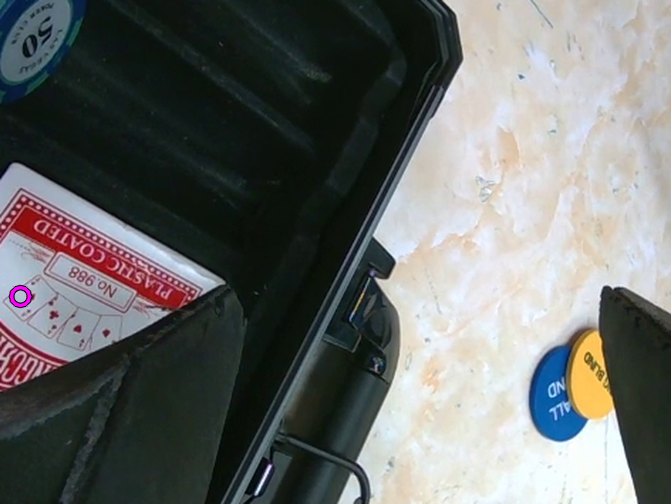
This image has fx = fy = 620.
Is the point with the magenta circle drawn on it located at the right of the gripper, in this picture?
No
